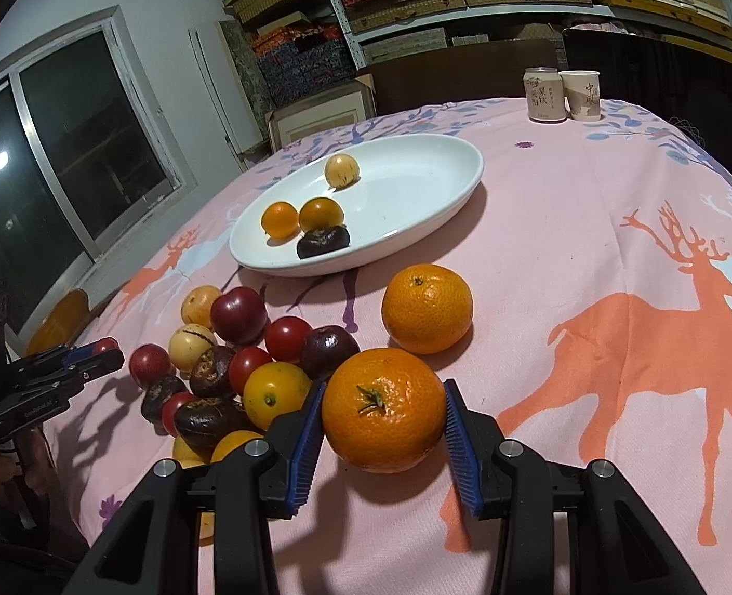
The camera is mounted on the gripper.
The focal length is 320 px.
Depth estimate for the spot at (356,463), please. Report lengths in m.
Answer:
The depth is 0.093 m.
Of the two, the spot at (355,288) and the spot at (248,497), which one is farther back?
Answer:
The spot at (355,288) sits farther back.
How long would a straight line from the spot at (620,350) to the spot at (607,114) be? Report lengths in m.
Answer:
I'd say 0.508 m.
Estimate the distance from the camera to the spot at (327,451). Report lengths in m.
Answer:
About 0.138 m.
